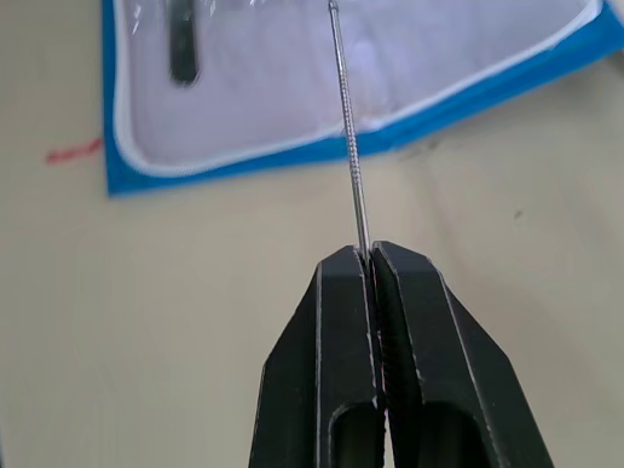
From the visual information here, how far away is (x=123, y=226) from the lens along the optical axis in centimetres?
17.2

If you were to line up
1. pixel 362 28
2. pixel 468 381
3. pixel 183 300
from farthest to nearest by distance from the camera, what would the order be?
1. pixel 362 28
2. pixel 183 300
3. pixel 468 381

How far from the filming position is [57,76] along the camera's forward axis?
19.4 centimetres

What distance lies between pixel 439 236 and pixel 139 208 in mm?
109

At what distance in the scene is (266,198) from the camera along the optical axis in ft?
0.567

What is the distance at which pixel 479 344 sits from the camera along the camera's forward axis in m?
0.065

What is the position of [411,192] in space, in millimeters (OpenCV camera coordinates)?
(37, -15, 174)

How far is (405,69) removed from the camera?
0.618ft

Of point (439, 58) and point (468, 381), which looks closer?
point (468, 381)

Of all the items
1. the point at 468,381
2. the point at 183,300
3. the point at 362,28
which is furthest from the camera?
the point at 362,28

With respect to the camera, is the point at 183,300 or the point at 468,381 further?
the point at 183,300

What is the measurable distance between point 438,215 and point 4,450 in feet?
0.537

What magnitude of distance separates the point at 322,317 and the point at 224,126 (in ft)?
0.421

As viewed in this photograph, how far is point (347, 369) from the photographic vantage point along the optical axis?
0.200 ft

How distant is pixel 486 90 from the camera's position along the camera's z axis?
6.33 inches

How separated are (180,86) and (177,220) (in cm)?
5.6

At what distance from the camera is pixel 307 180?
175 millimetres

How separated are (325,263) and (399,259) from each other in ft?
0.042

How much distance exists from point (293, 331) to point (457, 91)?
125mm

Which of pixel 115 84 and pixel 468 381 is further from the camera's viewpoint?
pixel 115 84

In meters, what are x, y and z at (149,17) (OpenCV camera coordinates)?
(-0.068, -0.091, 0.198)

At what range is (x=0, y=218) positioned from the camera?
174mm

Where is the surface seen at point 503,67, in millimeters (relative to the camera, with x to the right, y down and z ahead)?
(66, -57, 160)
